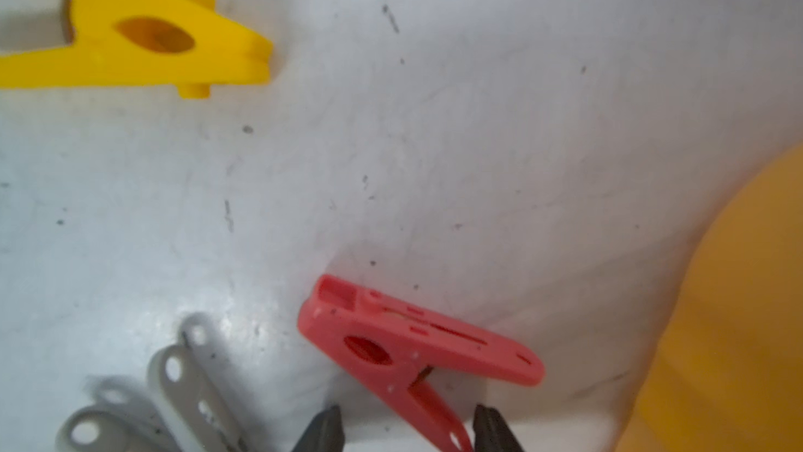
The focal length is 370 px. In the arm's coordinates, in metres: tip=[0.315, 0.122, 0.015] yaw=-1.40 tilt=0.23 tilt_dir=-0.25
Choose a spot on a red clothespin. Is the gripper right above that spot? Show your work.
Red clothespin: at (389, 346)
Going straight down, the gripper lands at: (412, 425)
Error right in the image: about -0.006 m
Error up in the image: about 0.029 m
Image right, in the arm's axes = (cos(yaw), sin(yaw)) = (cos(-1.40), sin(-1.40)) = (0.170, -0.985)
Image up, in the arm's axes = (-sin(yaw), cos(yaw)) = (0.985, 0.170)
Move = error right * image right + error up * image up = -0.006 * (0.170, -0.985) + 0.029 * (0.985, 0.170) = (0.028, 0.011) m
New position = tip + move = (0.315, 0.122) + (0.028, 0.011) = (0.343, 0.133) m
Distance to move = sqrt(0.028^2 + 0.011^2) = 0.030 m
Lined up (within 0.02 m)? 0.030 >= 0.02, so no
